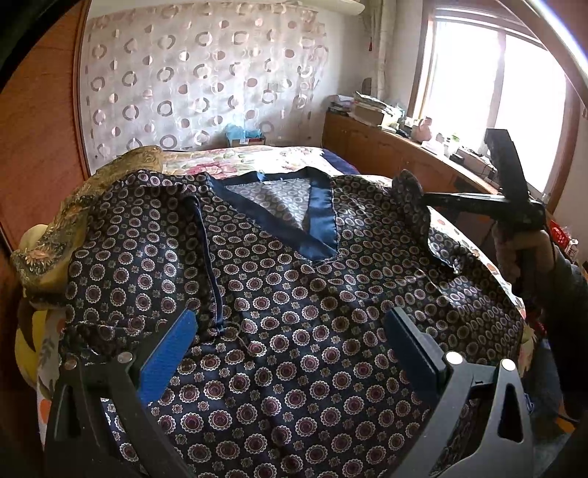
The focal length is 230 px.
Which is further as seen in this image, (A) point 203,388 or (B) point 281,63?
(B) point 281,63

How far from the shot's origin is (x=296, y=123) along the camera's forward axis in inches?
77.85

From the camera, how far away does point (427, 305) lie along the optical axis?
0.22 metres

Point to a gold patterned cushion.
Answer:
(73, 221)

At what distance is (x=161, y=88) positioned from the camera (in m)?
1.26

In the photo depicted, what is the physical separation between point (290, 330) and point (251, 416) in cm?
8.3

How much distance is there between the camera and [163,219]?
0.24m

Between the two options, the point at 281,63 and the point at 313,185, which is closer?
the point at 313,185

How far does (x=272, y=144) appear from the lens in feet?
6.63

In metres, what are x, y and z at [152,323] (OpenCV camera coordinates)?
(-0.114, 0.065, 0.158)

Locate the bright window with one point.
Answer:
[496,92]

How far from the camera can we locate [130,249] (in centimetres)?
18.6

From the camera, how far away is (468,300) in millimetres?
229

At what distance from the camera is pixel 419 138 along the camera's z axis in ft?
4.76

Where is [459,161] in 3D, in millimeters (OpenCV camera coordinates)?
(1265, -627, 1230)

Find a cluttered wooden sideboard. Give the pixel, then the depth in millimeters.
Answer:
[404,147], 1373 millimeters

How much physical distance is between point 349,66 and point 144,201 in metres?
2.46

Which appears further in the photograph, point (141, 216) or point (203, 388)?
point (141, 216)

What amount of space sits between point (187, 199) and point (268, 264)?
0.13m

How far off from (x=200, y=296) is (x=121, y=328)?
8.2cm
